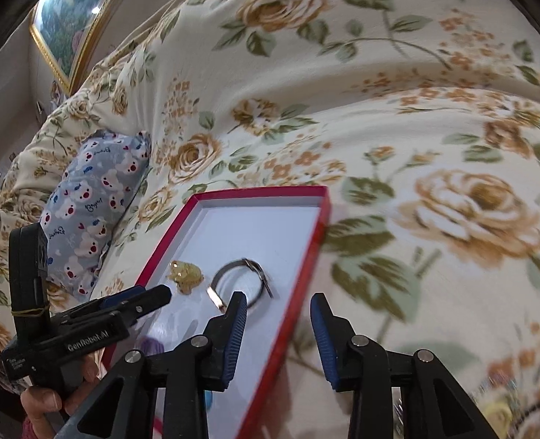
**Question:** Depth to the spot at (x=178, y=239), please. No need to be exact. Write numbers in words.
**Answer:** three hundred sixteen millimetres

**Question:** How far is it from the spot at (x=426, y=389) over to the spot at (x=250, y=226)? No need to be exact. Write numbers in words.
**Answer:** two hundred fifty millimetres

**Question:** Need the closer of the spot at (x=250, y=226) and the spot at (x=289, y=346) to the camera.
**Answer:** the spot at (x=289, y=346)

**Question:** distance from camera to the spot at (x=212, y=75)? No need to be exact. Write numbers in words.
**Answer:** four hundred four millimetres

